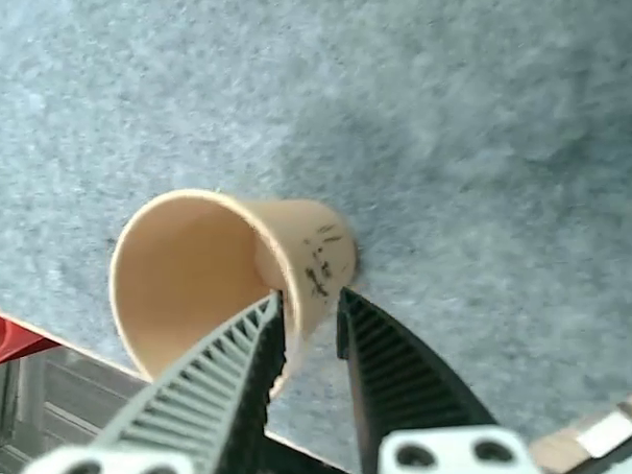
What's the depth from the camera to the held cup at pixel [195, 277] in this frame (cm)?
19.2 cm.
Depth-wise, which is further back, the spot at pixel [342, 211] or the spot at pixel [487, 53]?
My answer is the spot at pixel [342, 211].
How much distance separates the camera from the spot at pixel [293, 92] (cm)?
Around 20.0 cm.
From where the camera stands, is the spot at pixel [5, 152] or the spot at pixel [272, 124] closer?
It's the spot at pixel [272, 124].
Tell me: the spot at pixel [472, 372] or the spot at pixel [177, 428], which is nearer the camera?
The spot at pixel [177, 428] is nearer.
